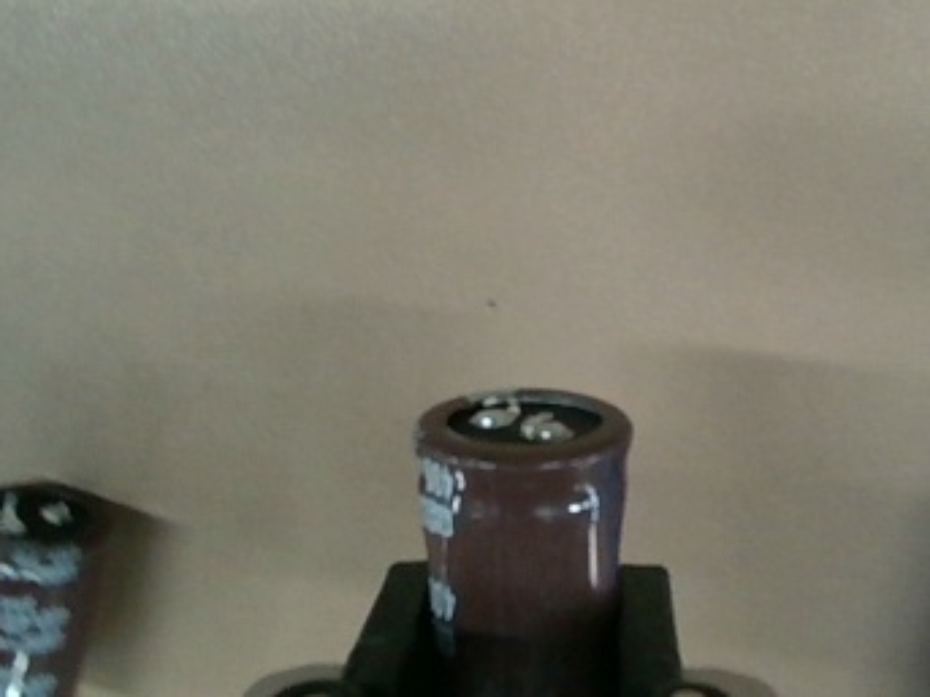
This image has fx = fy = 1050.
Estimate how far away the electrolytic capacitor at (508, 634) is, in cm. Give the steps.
Real span ~ 2.4 cm
Edges: (435, 634), (616, 634)
Span in pixels = 616 - 435 = 181 px
Depth = focal length * real span / span in pixels = 1050 * 2.4 / 181 = 13.9 cm
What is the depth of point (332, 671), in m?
0.130
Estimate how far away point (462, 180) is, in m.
0.213
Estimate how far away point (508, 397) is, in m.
0.149
